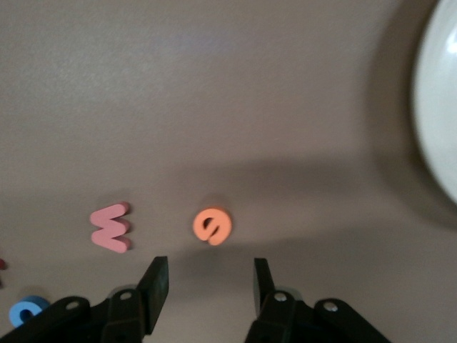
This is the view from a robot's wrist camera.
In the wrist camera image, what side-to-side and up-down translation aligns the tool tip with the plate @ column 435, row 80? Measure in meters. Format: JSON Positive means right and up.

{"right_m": 0.141, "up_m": 0.116}

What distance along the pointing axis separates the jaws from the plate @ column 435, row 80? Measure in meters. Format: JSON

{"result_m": 0.022}

